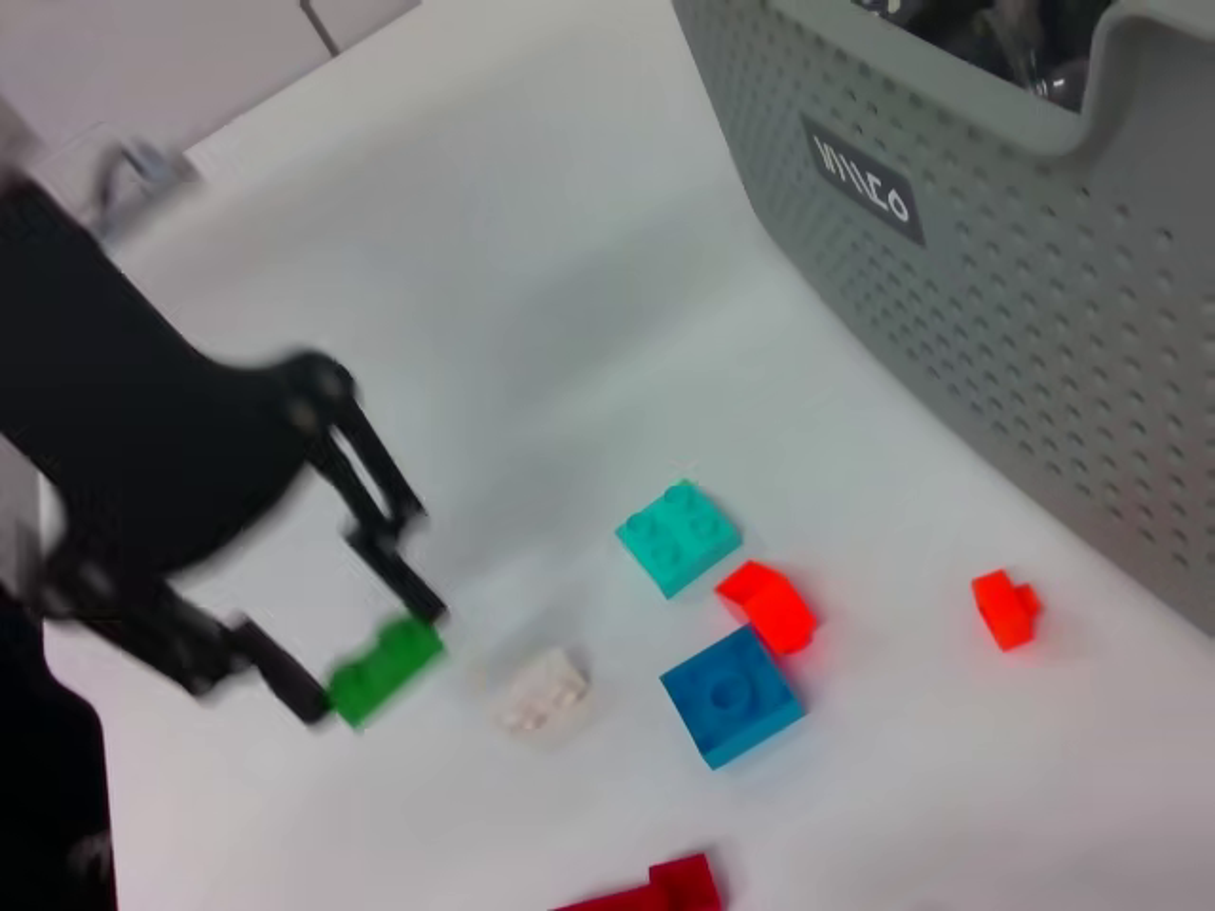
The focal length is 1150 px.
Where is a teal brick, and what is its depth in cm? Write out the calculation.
Position in the image: (678, 538)
Edges: (642, 564), (719, 505)
Apparent size = sqrt((719 - 642)**2 + (564 - 505)**2) = 97 px
True size ~ 3.2 cm
Depth = focal length * true size / apparent size = 1150 * 3.2 / 97 = 37.9 cm
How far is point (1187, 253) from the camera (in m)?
0.203
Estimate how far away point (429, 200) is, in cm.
59.2
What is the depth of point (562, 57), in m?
0.631
